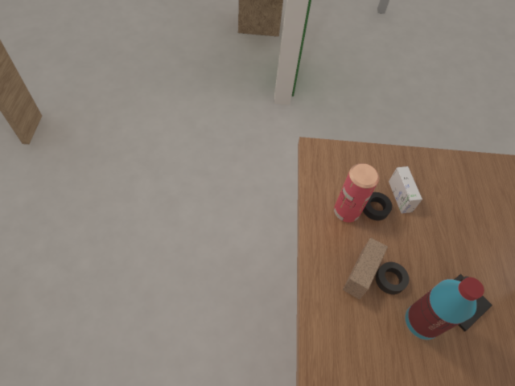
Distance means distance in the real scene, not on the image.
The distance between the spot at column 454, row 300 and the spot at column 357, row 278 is 15.5 cm.
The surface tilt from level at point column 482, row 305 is 0 degrees.
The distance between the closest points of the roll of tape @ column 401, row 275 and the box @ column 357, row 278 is 0.7 cm.
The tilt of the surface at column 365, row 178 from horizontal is 0 degrees.
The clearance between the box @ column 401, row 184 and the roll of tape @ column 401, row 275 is 12.2 cm.
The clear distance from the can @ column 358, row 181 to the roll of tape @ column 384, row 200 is 0.8 cm.
